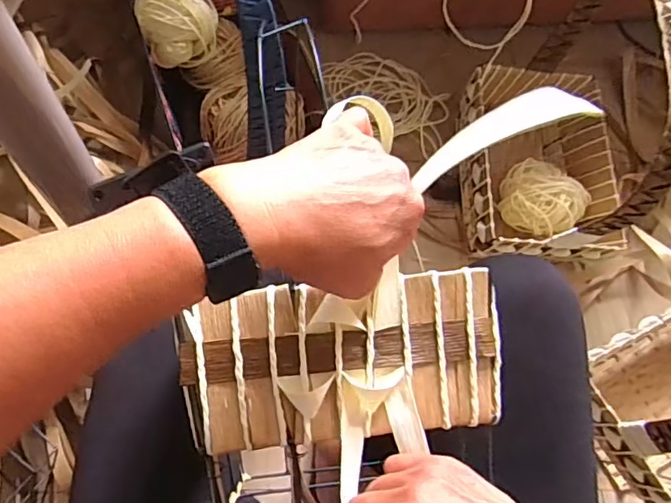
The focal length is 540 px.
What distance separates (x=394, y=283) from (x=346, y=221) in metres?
0.118

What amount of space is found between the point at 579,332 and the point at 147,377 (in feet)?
1.289

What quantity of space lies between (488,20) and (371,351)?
81.1 cm

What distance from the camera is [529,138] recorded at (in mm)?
1164

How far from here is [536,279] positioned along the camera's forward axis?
0.522 meters

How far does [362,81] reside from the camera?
115.3 centimetres

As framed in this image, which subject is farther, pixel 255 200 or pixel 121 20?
pixel 121 20

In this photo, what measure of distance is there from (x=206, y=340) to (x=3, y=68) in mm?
283

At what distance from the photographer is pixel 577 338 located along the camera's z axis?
0.522 metres

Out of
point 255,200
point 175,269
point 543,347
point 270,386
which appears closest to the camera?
point 175,269

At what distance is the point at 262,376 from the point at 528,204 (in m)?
0.756

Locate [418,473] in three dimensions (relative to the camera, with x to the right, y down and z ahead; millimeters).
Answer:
(46, 125, 311)

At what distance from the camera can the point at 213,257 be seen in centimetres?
22.9

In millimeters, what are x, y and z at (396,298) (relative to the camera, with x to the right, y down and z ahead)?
(40, 32, 372)

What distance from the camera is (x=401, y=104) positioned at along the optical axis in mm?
1176

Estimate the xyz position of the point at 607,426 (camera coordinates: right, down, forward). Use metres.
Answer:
(0.400, 0.261, 0.854)

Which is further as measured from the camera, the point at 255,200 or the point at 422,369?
the point at 422,369

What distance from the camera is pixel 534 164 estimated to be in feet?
3.477

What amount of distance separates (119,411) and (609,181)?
900mm

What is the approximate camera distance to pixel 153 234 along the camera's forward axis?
22.1 cm

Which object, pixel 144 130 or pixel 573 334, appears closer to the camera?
pixel 573 334

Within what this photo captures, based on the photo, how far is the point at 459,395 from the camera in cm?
37.0

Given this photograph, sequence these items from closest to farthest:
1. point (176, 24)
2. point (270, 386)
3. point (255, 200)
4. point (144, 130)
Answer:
point (255, 200) → point (270, 386) → point (176, 24) → point (144, 130)
